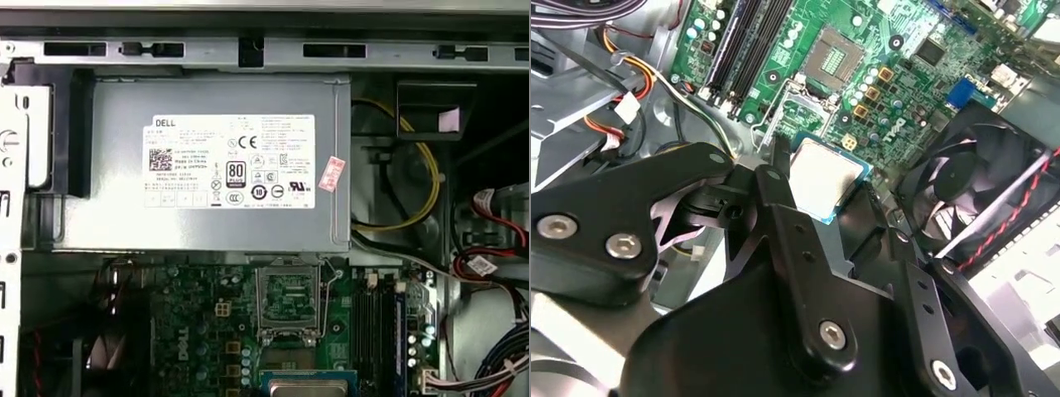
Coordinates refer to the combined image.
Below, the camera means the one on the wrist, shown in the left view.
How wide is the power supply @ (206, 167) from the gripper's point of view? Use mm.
around 79 mm
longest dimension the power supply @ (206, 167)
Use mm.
around 115 mm
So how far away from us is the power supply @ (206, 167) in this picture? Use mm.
around 179 mm
